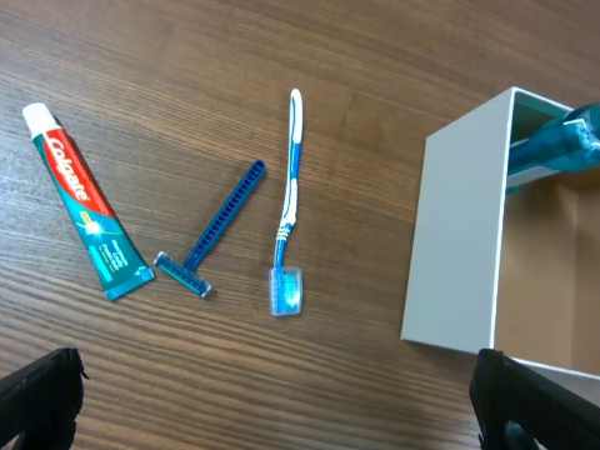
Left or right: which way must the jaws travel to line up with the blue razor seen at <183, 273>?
Left
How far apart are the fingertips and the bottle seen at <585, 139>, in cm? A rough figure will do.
Roughly 26 cm
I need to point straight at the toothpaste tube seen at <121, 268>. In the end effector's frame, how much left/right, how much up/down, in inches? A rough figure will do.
Left: 4 in; down: 3 in
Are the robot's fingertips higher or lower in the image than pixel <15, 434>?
Higher
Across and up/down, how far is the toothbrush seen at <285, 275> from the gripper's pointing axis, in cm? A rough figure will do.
Right: 1 cm; down: 10 cm
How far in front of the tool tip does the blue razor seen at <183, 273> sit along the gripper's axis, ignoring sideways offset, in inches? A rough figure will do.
Roughly 7 in
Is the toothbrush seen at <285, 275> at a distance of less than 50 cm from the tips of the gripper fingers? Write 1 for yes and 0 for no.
1
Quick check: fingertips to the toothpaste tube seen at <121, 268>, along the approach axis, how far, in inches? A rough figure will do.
Roughly 7 in
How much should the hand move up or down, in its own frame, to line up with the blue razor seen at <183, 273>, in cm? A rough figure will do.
Down: 9 cm
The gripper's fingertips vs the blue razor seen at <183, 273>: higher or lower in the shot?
Lower
